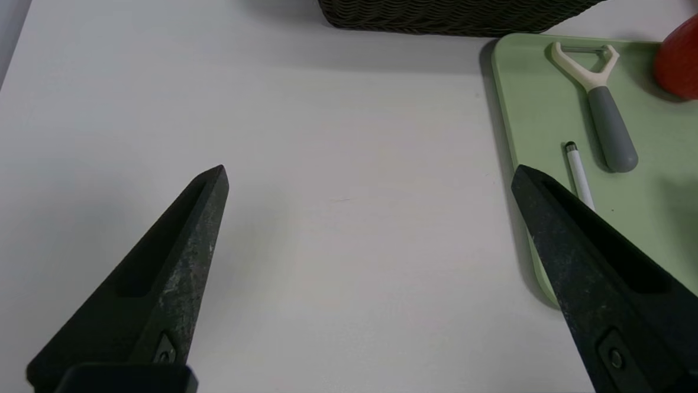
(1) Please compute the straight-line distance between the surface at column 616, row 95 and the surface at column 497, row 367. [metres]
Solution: 0.293 metres
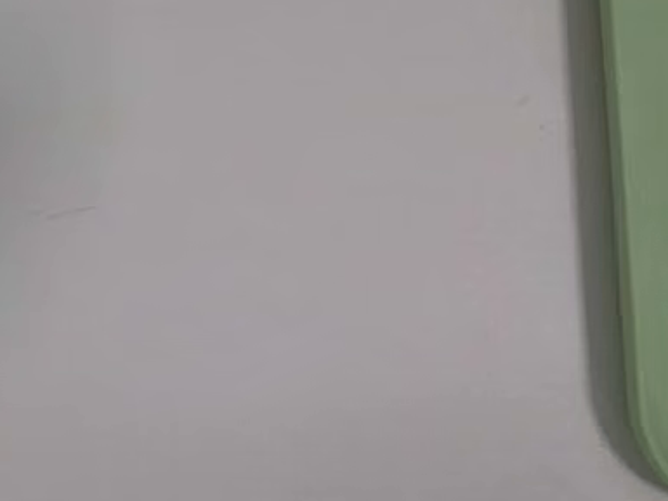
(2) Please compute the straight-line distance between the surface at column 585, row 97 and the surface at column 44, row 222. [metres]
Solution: 0.156 metres
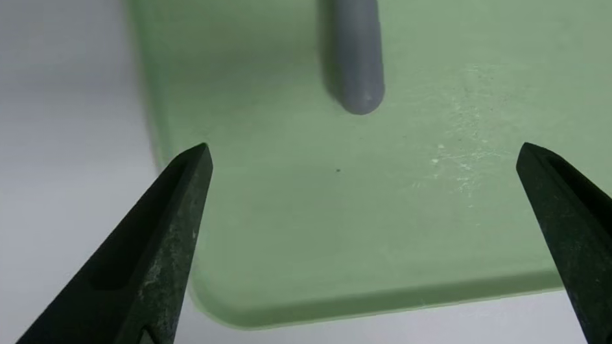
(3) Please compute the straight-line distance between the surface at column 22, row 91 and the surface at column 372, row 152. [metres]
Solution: 0.181 metres
